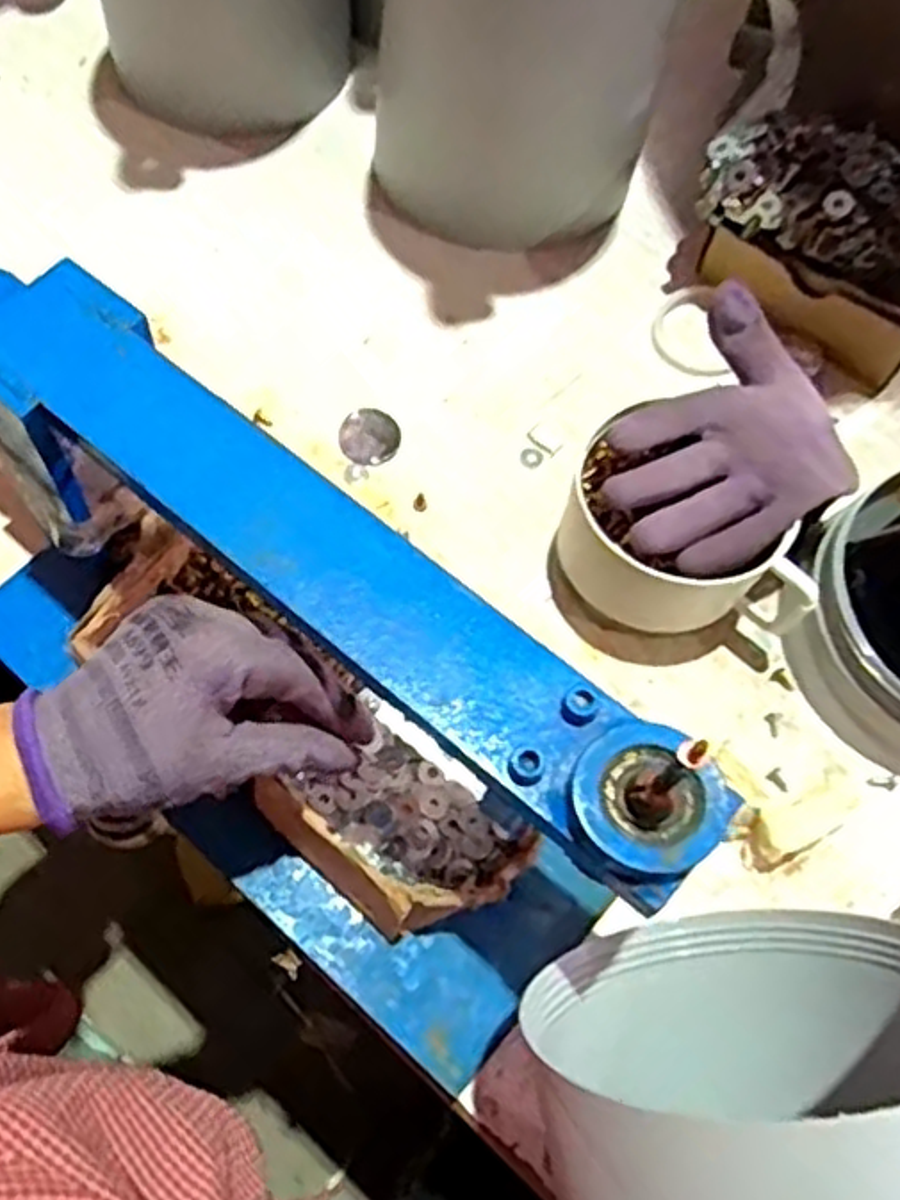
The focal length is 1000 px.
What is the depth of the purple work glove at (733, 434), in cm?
49.5
